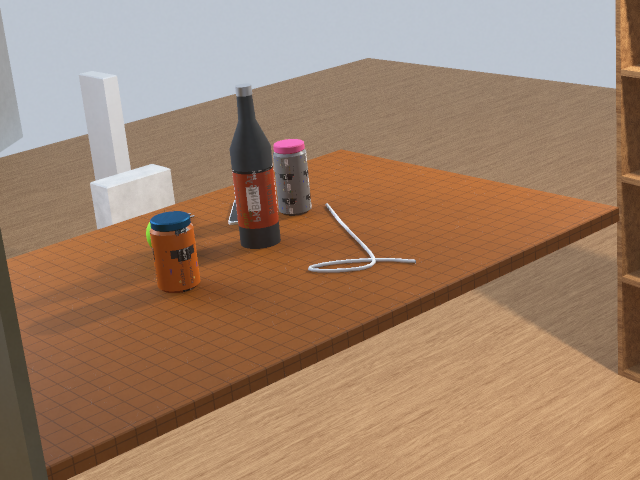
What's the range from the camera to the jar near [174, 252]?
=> 2.0 m.
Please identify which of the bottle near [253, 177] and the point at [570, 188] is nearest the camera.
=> The bottle near [253, 177].
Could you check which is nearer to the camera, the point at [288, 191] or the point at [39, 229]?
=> The point at [288, 191].
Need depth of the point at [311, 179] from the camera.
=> 2.6 m.
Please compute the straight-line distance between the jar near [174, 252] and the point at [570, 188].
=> 3.6 m.
